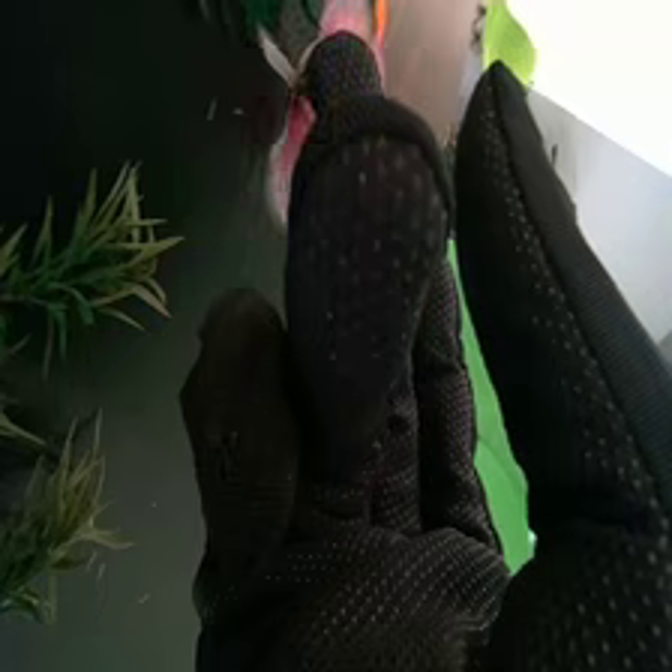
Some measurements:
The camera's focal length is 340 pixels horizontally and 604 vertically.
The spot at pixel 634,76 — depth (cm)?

223.9

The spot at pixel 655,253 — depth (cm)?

244.0

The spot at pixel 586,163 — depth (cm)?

243.4

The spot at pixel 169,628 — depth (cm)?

17.1

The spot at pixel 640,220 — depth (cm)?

242.2

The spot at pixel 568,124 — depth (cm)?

241.5

